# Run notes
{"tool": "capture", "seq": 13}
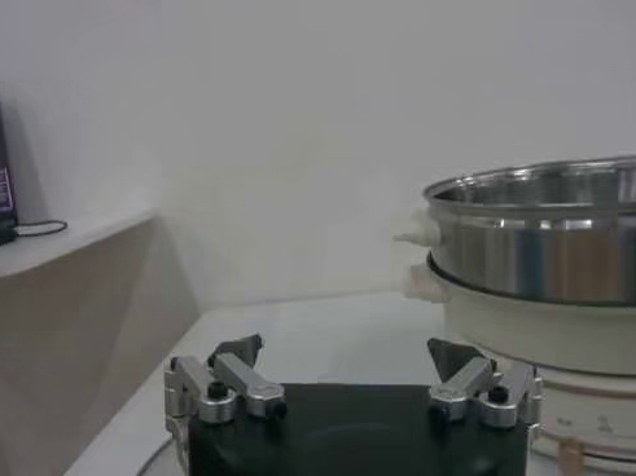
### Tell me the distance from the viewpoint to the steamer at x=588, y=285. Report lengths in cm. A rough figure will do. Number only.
29

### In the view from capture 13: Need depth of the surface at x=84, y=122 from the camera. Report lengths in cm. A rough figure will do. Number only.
79

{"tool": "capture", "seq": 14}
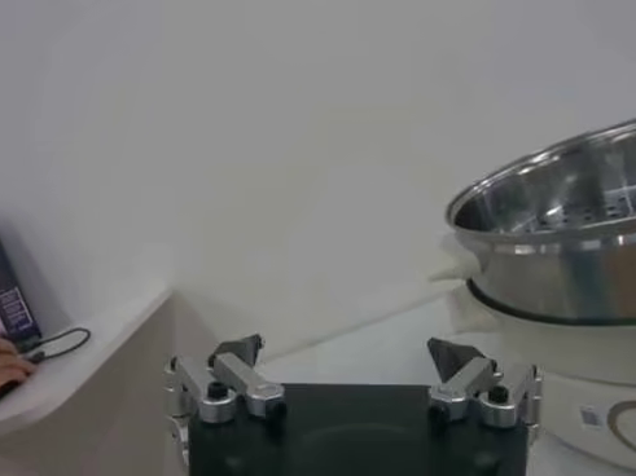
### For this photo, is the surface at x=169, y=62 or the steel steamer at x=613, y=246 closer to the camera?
steel steamer at x=613, y=246

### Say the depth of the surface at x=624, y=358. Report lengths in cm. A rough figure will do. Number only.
29

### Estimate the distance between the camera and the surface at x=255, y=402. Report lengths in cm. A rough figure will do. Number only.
15

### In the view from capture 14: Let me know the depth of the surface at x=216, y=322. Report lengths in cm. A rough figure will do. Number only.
80

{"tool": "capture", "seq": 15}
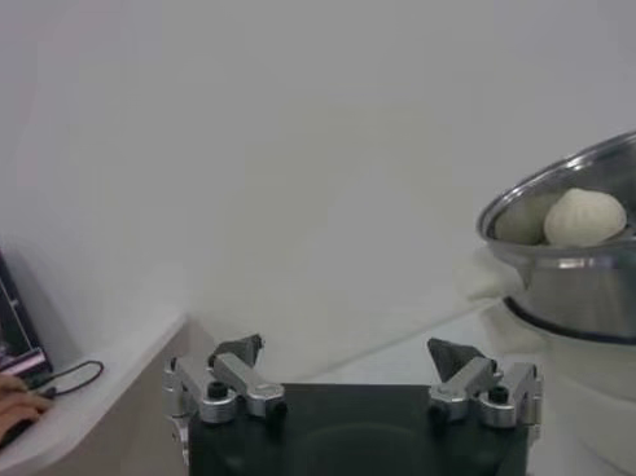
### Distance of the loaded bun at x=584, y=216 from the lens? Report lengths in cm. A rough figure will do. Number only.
41

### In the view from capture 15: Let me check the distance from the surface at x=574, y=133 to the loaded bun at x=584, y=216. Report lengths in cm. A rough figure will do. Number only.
28

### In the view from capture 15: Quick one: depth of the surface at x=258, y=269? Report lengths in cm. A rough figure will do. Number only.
73

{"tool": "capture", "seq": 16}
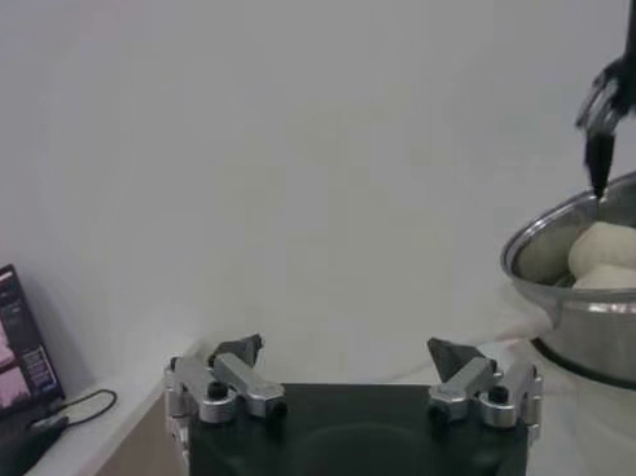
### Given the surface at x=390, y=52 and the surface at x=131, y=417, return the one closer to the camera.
surface at x=131, y=417

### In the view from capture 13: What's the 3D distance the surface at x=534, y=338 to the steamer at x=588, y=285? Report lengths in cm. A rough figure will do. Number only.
6

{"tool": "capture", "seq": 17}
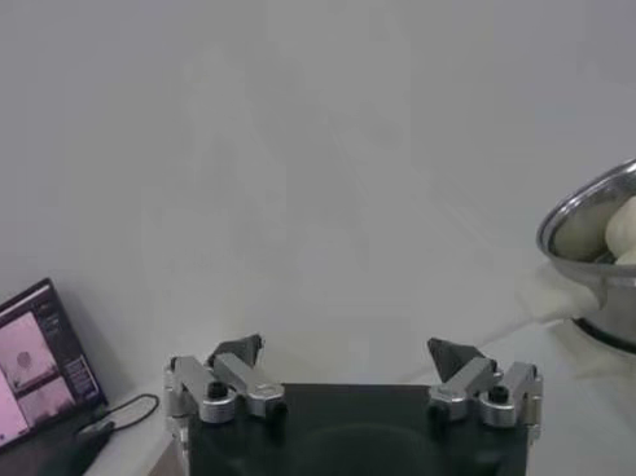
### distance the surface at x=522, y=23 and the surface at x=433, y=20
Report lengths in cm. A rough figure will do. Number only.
13

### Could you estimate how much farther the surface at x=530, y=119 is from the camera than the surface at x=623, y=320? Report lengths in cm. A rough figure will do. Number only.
33

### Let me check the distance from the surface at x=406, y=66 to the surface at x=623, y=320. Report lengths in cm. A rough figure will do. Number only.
48

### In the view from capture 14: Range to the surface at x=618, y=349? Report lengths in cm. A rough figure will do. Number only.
29

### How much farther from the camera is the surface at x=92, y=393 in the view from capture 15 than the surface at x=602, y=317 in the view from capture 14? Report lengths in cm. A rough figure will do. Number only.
25

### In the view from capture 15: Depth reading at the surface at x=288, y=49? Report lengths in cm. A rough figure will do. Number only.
66

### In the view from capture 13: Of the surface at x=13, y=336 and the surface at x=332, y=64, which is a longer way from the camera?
surface at x=13, y=336

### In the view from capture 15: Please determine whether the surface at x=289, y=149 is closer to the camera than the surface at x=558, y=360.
no

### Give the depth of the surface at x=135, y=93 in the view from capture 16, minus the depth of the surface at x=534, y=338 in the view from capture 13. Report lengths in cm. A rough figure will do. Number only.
38

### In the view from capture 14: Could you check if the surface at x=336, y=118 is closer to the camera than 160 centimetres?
yes

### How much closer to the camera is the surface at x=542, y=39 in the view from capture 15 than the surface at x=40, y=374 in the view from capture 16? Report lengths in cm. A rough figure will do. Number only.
12

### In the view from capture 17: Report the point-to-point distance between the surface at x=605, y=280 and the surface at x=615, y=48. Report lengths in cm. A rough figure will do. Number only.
46

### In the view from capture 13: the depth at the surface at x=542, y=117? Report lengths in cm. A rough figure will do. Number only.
68

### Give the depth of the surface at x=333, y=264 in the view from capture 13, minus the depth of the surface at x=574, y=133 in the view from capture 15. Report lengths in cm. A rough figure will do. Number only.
16

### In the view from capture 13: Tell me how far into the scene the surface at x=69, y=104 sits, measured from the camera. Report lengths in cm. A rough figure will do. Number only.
78

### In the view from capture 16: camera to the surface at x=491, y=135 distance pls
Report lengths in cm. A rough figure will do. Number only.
64

